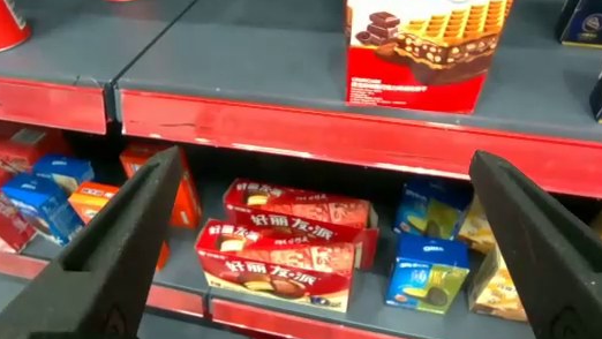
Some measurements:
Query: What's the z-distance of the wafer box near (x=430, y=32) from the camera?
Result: 0.246 meters.
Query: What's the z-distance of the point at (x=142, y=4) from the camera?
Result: 0.449 meters.
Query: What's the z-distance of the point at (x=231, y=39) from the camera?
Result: 0.377 meters.
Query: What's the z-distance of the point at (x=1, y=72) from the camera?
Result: 0.343 meters.
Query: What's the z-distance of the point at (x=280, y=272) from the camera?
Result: 0.558 meters.
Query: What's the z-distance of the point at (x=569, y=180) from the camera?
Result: 0.290 meters.
